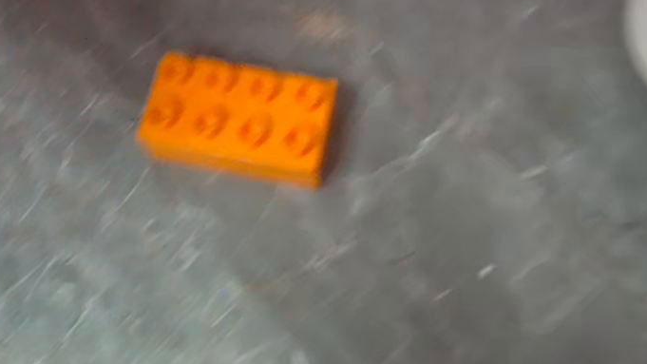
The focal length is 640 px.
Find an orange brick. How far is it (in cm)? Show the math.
Position in the image: (241, 121)
Opposite edges: (147, 102), (328, 135)
Apparent size = sqrt((328 - 147)^2 + (135 - 102)^2) = 184 px
Real size: about 6.4 cm
Distance = focal length * real size / apparent size = 640 * 6.4 / 184 = 22.3 cm
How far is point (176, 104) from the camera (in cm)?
22.3
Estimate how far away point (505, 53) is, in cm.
24.3
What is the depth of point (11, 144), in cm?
24.7
